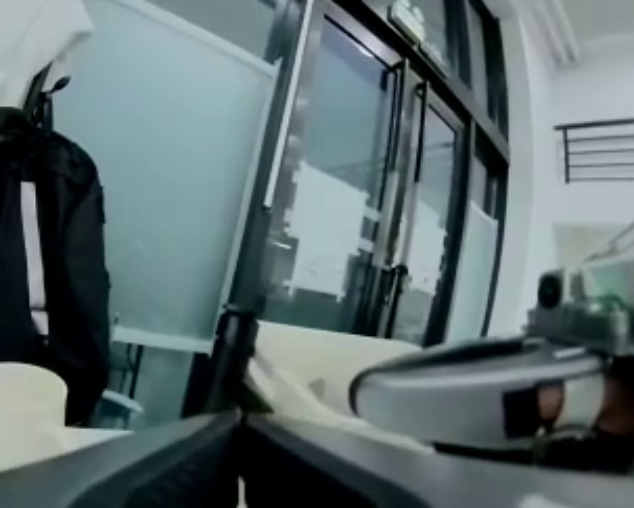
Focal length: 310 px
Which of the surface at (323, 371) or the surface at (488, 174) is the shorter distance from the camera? That would be the surface at (323, 371).
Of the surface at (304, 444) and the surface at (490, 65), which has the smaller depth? The surface at (304, 444) is closest.
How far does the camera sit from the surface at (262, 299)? 1.27 m.
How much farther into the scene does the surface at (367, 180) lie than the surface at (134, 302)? About 0.73 m.
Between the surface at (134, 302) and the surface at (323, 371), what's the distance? approx 0.81 m
